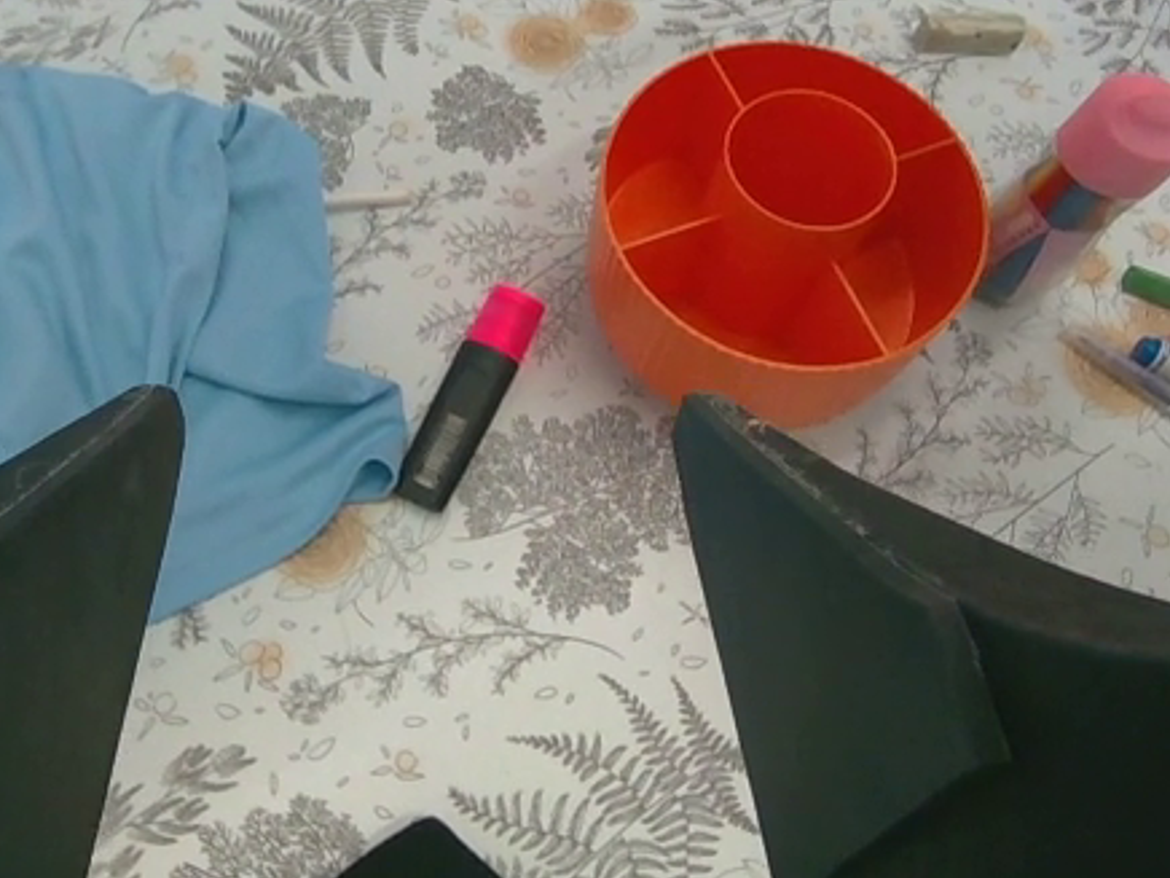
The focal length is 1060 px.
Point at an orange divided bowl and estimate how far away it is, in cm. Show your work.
Position in the image: (782, 135)
Edges: (599, 188), (978, 279)
Size in pixels = sqrt((978 - 599)**2 + (279 - 188)**2) = 390 px
Real size ~ 15.2 cm
Depth = focal length * real size / size in pixels = 1060 * 15.2 / 390 = 41.3 cm
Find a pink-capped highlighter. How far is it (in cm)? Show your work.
Position in the image: (500, 336)
Edges: (415, 503), (522, 290)
Size in pixels = sqrt((522 - 415)**2 + (503 - 290)**2) = 238 px
Real size ~ 10.5 cm
Depth = focal length * real size / size in pixels = 1060 * 10.5 / 238 = 46.8 cm
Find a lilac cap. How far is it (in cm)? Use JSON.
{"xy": [1139, 127], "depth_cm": 38.9}
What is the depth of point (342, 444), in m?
0.442
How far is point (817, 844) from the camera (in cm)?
9.6
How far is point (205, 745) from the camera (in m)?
0.393
